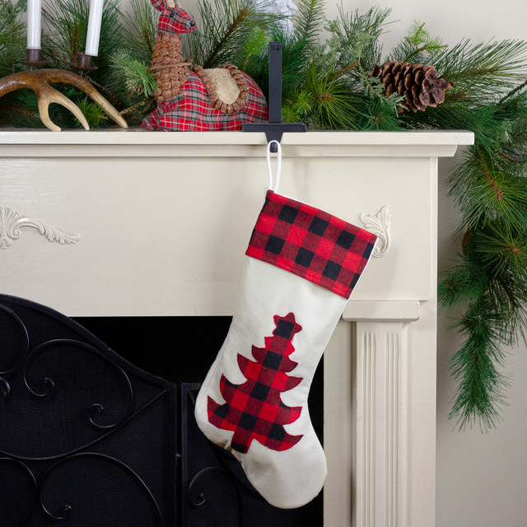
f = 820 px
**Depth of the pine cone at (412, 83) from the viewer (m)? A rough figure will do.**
about 1.29 m

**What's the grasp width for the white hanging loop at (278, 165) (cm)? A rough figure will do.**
about 2 cm

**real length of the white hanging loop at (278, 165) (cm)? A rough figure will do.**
about 8 cm

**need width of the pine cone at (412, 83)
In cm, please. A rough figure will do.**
about 8 cm

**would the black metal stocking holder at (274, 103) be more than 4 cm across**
yep

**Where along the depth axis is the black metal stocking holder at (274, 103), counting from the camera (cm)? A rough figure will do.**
about 125 cm

